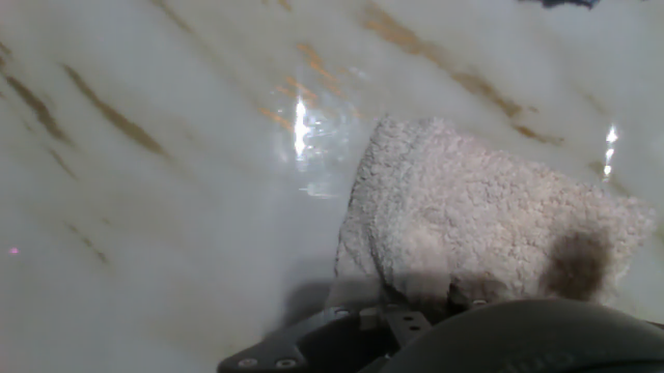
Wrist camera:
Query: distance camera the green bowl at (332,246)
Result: I can't find the green bowl in this picture.
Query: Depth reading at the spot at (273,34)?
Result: 25.1 cm
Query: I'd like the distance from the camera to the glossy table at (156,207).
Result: 24.5 cm
